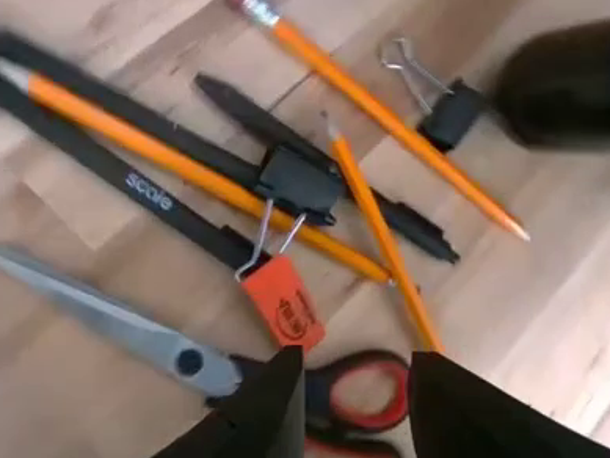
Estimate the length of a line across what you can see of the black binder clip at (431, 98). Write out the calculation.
True span: about 5.1 cm
Opposite edges: (381, 60), (469, 128)
Apparent span = sqrt((469 - 381)^2 + (128 - 60)^2) = 111 px
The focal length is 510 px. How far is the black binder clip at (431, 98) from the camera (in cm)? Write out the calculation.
Distance = focal length * true span / apparent span = 510 * 5.1 / 111 = 23.4 cm
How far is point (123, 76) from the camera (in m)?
0.18
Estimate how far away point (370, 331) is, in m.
0.24
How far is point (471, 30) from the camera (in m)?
0.25
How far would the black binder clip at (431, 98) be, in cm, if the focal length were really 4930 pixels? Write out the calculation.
Distance = focal length * true span / apparent span = 4930 * 5.1 / 111 = 226.5 cm
